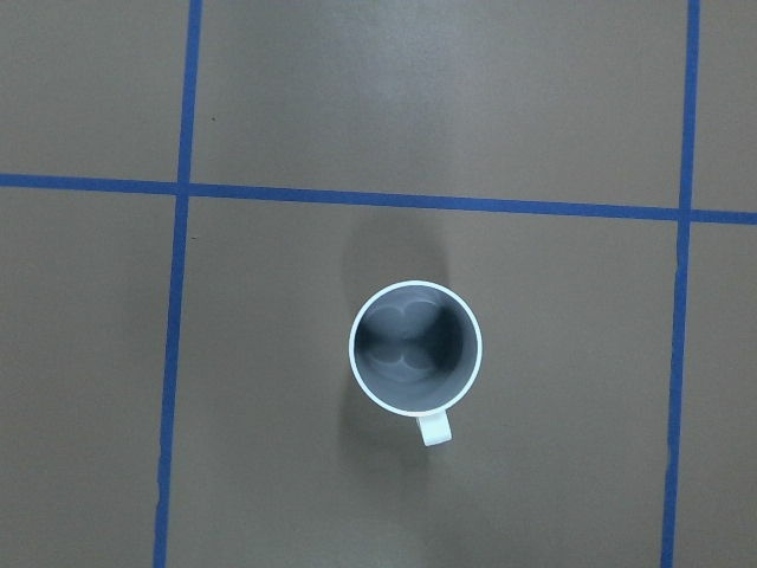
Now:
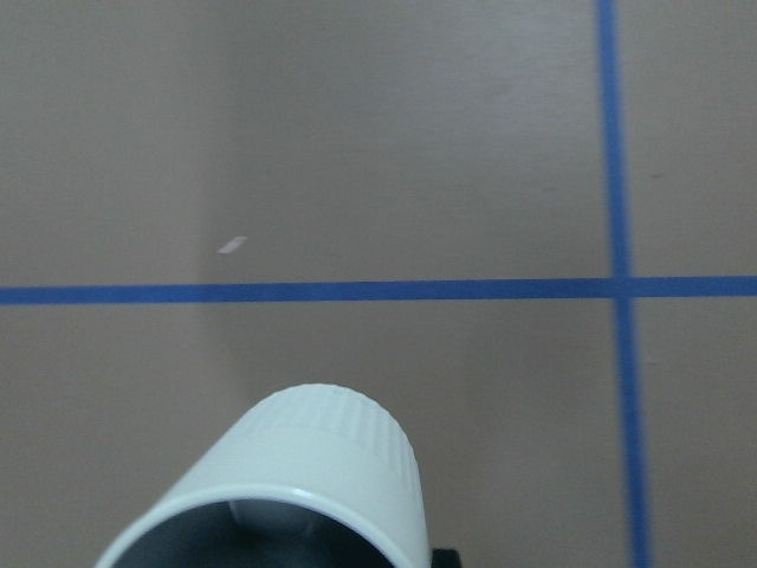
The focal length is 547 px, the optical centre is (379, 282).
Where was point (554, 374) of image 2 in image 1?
[133, 240]
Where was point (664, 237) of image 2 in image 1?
[211, 159]
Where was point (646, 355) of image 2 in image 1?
[191, 233]
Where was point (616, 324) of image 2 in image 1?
[176, 212]
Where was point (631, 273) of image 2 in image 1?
[188, 180]
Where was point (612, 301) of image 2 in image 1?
[175, 197]
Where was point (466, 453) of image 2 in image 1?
[71, 288]
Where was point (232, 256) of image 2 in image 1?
out of view
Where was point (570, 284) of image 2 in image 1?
[150, 184]
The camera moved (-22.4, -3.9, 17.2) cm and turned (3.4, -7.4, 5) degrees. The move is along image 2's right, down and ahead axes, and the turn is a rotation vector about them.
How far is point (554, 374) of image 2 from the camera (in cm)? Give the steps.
In image 1: (133, 240)
Lens distortion: small
Without the rotation = (133, 240) rotated by (-3.4, 7.4, -5) degrees = (213, 291)
Parallax in x = 213 - 554 = -341 px
Pixels from centre = 213 - 379 = -166 px
Depth = (focal length × move right - pixels from centre × move ahead) / parallax = (547 × (-22.4) - (-166) × 17.2) / (-341) = (-12252.8 - (-2855.2)) / (-341) = -9397.6 / (-341) = 27.6 cm
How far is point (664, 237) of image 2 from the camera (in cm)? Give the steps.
In image 1: (211, 159)
Lens distortion: small
Without the rotation = (211, 159) rotated by (-3.4, 7.4, -5) degrees = (279, 207)
Parallax in x = 279 - 664 = -385 px
Pixels from centre = 279 - 379 = -100 px
Depth = (focal length × move right - pixels from centre × move ahead) / parallax = (547 × (-22.4) - (-100) × 17.2) / (-385) = (-12252.8 - (-1720)) / (-385) = -10532.8 / (-385) = 27.4 cm
